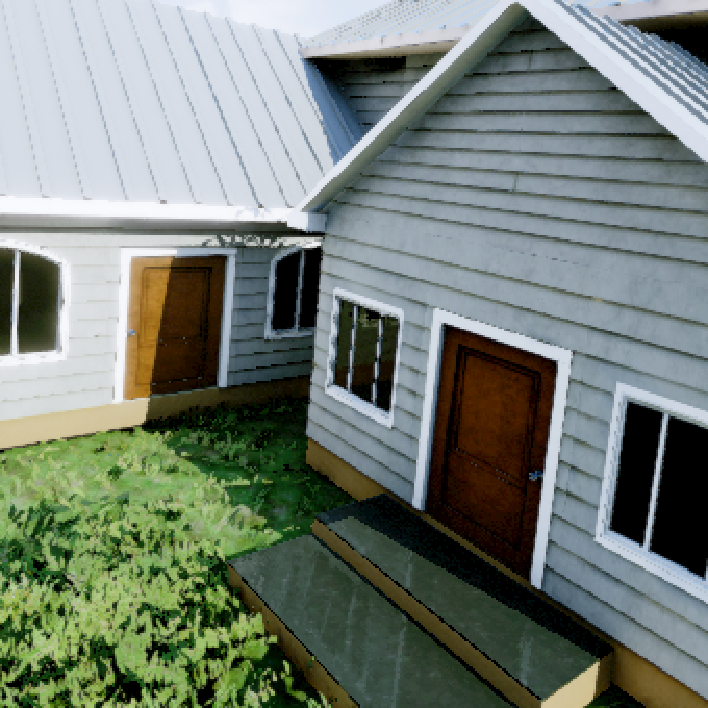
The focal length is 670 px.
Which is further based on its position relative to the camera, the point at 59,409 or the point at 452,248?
the point at 59,409

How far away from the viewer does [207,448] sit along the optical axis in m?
9.79

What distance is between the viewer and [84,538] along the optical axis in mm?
7703

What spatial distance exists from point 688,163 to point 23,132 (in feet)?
25.5

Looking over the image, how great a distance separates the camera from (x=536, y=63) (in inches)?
225

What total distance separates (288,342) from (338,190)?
3.80m

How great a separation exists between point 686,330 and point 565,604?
9.00ft

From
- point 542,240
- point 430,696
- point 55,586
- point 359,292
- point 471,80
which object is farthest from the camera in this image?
point 359,292

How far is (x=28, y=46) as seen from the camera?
9.16 m

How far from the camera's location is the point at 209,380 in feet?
35.3

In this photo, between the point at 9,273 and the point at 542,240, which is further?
the point at 9,273

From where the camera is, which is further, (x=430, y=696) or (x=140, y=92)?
(x=140, y=92)

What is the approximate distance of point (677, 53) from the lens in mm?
6582

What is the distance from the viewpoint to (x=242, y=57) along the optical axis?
11638mm

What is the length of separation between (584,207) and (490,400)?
218cm

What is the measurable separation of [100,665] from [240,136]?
7483mm

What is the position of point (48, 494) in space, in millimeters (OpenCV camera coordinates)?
(-3512, 1544, 8294)

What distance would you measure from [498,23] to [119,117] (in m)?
5.94

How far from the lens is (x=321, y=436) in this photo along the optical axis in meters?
9.06

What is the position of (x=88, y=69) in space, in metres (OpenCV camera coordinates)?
(-3.93, -4.23, 9.52)

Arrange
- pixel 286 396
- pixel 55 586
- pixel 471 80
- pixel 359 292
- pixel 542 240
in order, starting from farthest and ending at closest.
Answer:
pixel 286 396
pixel 359 292
pixel 55 586
pixel 471 80
pixel 542 240

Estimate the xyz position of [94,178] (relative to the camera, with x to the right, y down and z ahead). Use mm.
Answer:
(-3346, -2316, 8550)

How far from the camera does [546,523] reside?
627 centimetres
